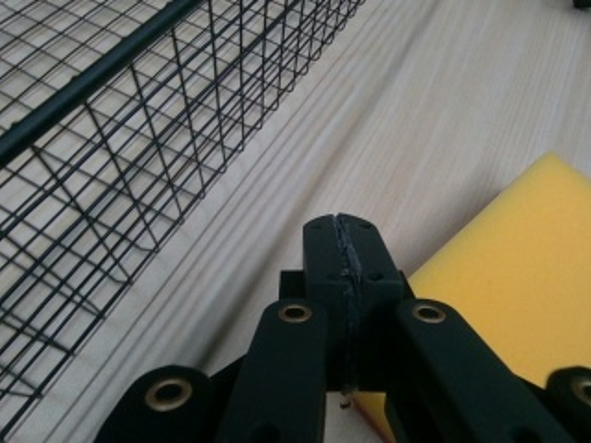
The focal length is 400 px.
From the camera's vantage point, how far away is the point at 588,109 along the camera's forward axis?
19.7 cm

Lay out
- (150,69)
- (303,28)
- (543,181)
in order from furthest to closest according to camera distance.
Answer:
(303,28) > (150,69) > (543,181)

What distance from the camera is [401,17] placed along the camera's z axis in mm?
216

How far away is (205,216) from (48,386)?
71 mm

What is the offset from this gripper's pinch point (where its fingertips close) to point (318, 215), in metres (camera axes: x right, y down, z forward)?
(-0.003, -0.009, 0.042)

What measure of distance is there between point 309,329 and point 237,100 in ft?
0.441

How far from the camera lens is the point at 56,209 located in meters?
0.144

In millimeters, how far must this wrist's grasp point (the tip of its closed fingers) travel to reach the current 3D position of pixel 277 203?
48

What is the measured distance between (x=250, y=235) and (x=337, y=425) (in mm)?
70

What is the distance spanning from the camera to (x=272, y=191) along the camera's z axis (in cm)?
15.7

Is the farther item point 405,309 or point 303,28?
point 303,28

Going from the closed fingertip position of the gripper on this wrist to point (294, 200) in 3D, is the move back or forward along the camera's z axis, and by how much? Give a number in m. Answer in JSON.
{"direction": "forward", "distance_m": 0.043}

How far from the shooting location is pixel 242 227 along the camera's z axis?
5.83 inches

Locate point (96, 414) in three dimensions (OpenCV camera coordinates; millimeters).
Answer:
(-58, 56, 116)

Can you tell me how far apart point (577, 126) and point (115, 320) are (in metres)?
0.218

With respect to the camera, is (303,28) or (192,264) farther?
(303,28)

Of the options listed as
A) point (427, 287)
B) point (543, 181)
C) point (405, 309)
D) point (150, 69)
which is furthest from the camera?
point (150, 69)

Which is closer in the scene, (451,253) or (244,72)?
(451,253)

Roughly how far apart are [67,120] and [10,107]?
25 millimetres

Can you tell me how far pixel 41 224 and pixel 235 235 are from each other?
0.068 metres

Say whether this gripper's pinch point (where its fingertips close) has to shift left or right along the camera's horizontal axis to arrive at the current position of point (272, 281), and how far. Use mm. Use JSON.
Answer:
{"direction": "left", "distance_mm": 20}

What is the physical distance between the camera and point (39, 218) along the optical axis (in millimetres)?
142

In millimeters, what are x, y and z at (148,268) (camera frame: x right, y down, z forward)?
(-50, 16, 138)

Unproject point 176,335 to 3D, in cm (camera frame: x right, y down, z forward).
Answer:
(-3.8, 3.7, 12.9)

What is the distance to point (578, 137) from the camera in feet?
0.614

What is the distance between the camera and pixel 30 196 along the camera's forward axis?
144mm

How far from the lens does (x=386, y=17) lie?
8.44 inches
